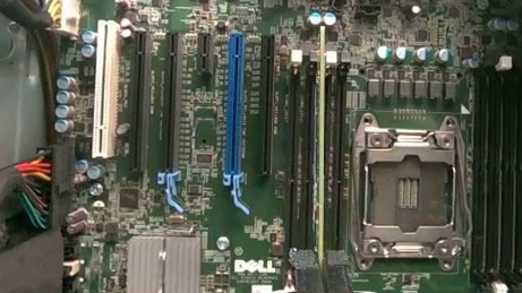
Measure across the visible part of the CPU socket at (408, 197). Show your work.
Physical size ≈ 8.5 cm
Opposite edges: (408, 257), (410, 129)
Size in the image = √((410 - 408)² + (257 - 129)²) = 128 px
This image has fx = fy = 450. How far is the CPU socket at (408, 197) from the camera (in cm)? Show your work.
Distance = focal length · physical size / size in the image = 450 · 8.5 / 128 = 29.9 cm
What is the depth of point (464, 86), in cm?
30.3
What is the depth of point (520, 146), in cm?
30.0
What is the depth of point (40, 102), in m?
0.281
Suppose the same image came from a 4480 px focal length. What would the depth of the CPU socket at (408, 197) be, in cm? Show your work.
Distance = focal length · physical size / size in the image = 4480 · 8.5 / 128 = 297.5 cm
